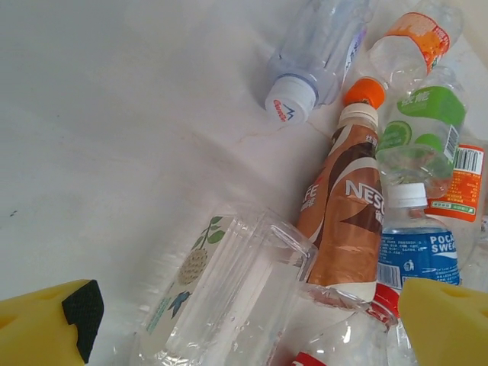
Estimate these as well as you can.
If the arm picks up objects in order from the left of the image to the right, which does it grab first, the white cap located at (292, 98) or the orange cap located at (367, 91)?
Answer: The white cap
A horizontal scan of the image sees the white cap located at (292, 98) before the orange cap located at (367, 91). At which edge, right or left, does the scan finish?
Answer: Right
